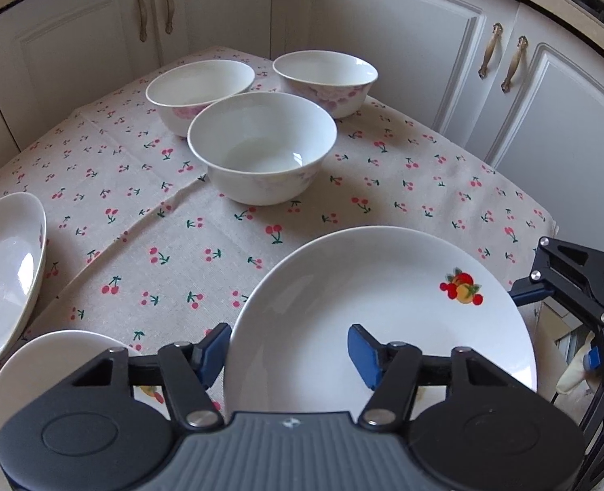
* **more distant of pixel (481, 121) / pixel (79, 322):** pixel (481, 121)
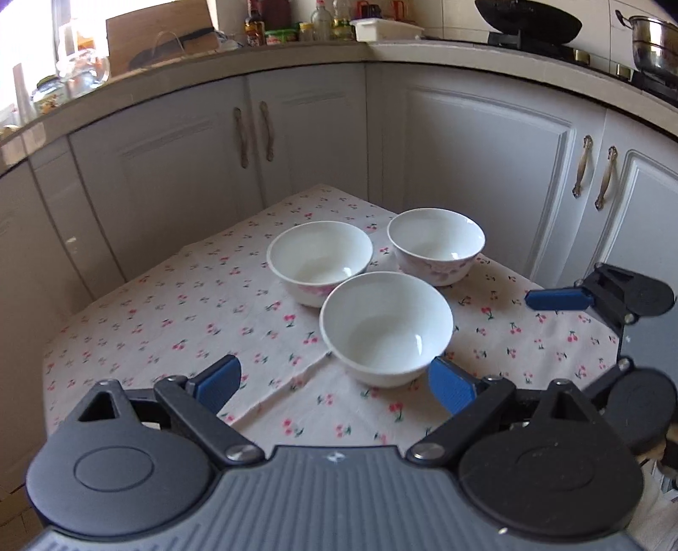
* **more distant of pixel (351, 221) / pixel (498, 280):** pixel (351, 221)
